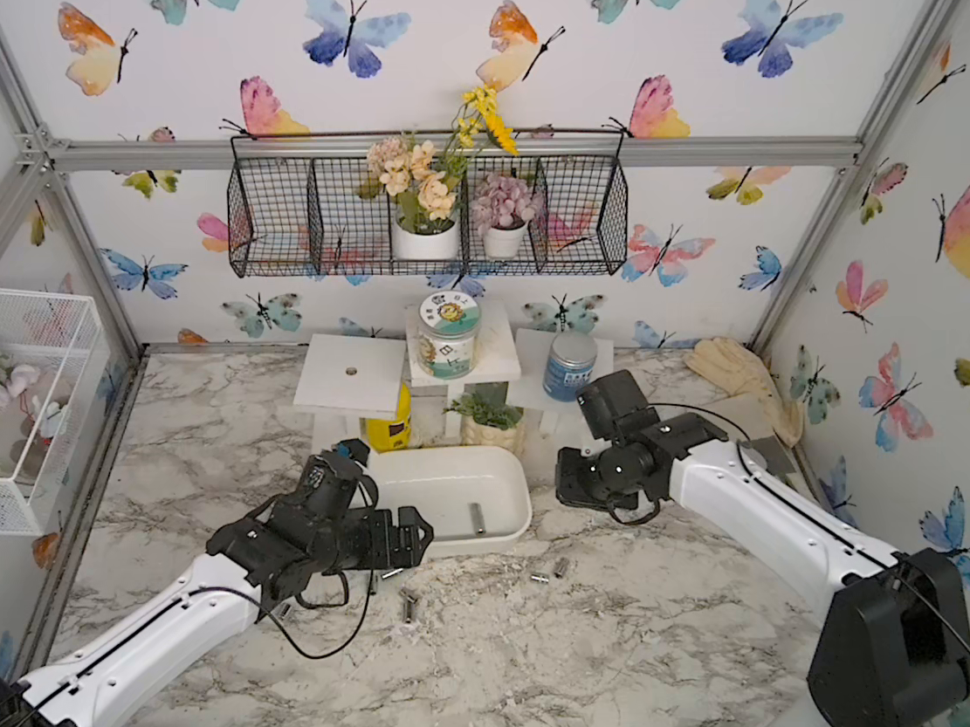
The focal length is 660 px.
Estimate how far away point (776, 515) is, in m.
0.53
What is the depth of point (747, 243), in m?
1.10
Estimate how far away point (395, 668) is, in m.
0.87
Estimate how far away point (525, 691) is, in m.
0.85
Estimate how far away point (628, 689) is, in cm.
85.2
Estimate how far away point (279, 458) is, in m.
1.08
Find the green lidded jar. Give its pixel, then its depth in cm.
(448, 320), 82.9 cm
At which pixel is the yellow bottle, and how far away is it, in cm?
(395, 435), 102.4 cm
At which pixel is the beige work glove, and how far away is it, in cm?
(730, 362), 120.5 cm
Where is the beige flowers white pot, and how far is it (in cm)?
(426, 217), 84.4 cm
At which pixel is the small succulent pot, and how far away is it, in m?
(484, 424), 0.995 m
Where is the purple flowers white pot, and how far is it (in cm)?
(502, 207), 91.2 cm
